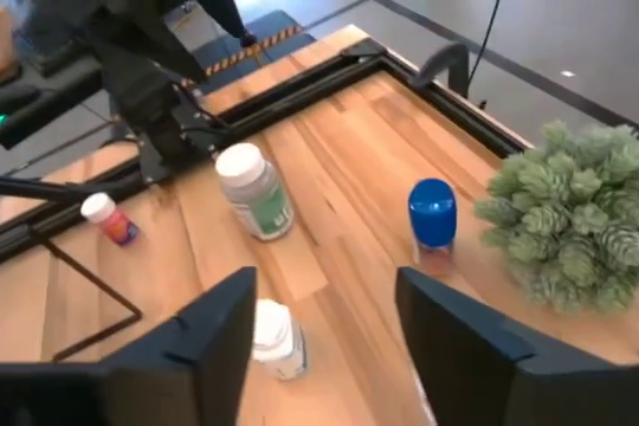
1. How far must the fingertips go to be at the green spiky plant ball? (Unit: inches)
9.4in.
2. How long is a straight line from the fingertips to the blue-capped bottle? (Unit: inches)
The blue-capped bottle is 9.7in away.
